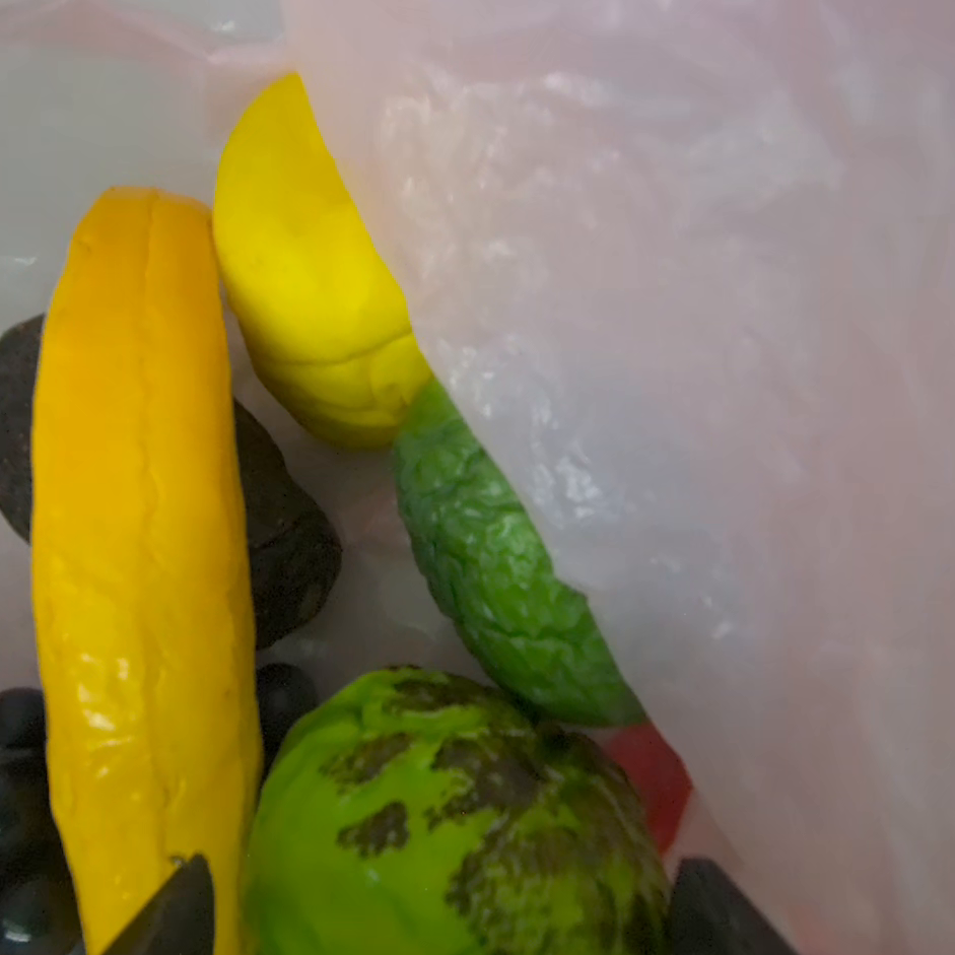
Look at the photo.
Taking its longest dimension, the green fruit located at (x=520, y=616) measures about 6 cm.
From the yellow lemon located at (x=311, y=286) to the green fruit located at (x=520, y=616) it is 7 cm.
